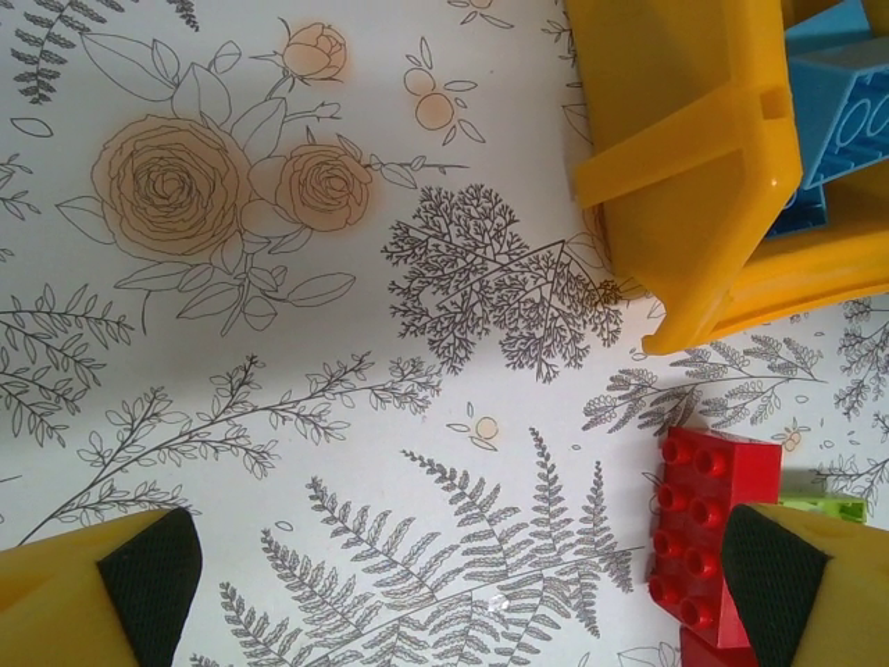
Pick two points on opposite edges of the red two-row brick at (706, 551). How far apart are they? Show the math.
Physical span ≈ 6.1 cm
Endpoints: (693, 630), (725, 438)
Span in pixels = √((725 - 693)² + (630 - 438)²) = 195 px
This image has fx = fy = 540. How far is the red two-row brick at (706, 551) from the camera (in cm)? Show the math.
Distance from the camera = focal length × physical span / span in pixels = 540 × 6.1 / 195 = 16.9 cm
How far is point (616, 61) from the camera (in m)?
0.158
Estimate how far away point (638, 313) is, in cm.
19.2
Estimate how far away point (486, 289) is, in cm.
17.6
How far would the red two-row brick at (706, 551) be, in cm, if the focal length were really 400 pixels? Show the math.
Distance from the camera = focal length × physical span / span in pixels = 400 × 6.1 / 195 = 12.5 cm
